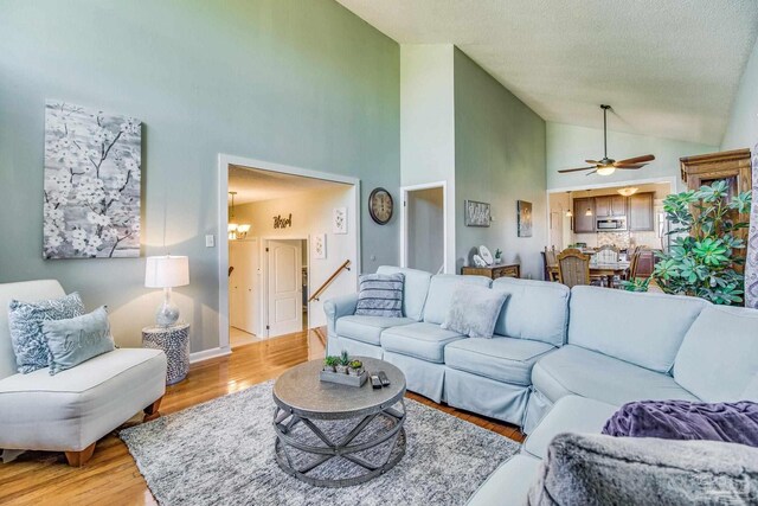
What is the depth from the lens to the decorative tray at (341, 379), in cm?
207.0
